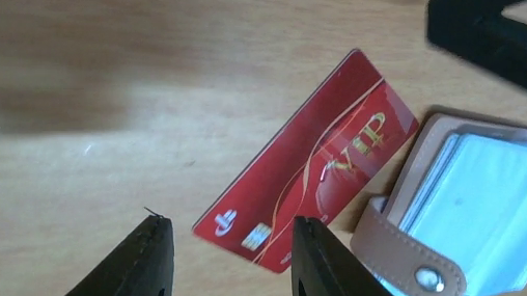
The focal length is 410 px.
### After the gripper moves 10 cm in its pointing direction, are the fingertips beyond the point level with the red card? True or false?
True

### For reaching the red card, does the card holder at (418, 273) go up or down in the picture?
Up

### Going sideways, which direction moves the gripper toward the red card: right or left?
Right

